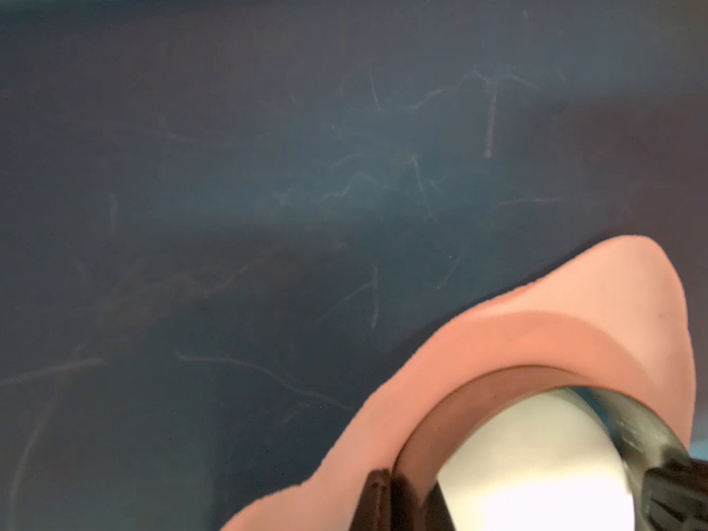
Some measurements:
how far the dough located at x=529, y=327 from gripper fingers
Answer: 5.4 cm
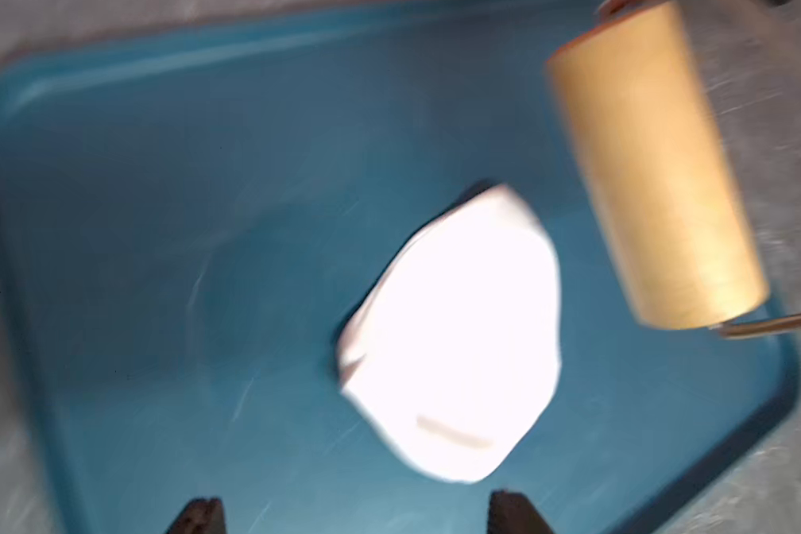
how far the roller located at x=656, y=166 from gripper fingers
Answer: 13.2 cm
